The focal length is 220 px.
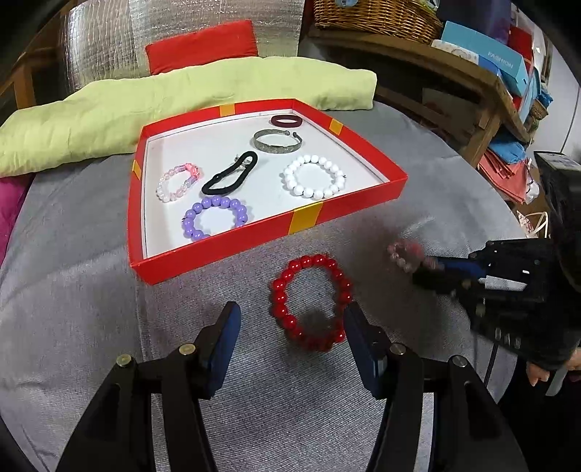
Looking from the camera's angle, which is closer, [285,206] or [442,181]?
[285,206]

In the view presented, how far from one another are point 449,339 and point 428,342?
0.024 metres

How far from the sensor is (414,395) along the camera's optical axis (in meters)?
0.049

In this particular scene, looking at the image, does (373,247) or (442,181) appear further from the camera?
(442,181)

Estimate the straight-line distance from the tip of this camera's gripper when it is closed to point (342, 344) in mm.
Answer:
42

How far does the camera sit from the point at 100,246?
158mm

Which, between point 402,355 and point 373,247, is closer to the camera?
point 402,355

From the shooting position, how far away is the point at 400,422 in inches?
1.61

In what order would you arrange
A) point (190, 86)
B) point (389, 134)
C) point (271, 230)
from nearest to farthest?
1. point (271, 230)
2. point (190, 86)
3. point (389, 134)

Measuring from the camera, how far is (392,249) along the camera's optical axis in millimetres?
179

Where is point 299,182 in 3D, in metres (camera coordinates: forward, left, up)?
(0.215, -0.009, 0.067)

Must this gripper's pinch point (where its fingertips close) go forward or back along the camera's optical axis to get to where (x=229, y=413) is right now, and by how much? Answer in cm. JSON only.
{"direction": "back", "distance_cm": 3.1}

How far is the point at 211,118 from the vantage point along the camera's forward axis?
296 mm

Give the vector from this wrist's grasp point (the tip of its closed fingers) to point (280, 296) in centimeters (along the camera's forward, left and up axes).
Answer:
(1.3, 0.6, 0.4)

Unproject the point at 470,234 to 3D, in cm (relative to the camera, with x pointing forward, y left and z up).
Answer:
(20.7, -22.1, 1.9)

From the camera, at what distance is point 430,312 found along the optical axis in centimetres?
14.5

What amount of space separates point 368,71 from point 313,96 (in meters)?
0.192

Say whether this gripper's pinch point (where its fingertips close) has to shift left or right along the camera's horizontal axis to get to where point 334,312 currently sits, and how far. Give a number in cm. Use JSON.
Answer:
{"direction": "right", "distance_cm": 3.0}

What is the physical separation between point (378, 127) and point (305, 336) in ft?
1.393

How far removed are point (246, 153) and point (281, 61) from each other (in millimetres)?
346

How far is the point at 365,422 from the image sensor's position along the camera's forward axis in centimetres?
9.9

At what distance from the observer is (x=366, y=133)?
13.58 inches

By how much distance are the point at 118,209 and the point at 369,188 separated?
0.259 meters

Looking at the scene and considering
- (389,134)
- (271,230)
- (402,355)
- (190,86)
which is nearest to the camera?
(402,355)

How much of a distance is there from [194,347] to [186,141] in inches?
11.29

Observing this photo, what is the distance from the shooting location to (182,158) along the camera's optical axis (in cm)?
23.6

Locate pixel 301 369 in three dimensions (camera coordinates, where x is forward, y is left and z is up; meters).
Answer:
(0.120, -0.007, -0.072)
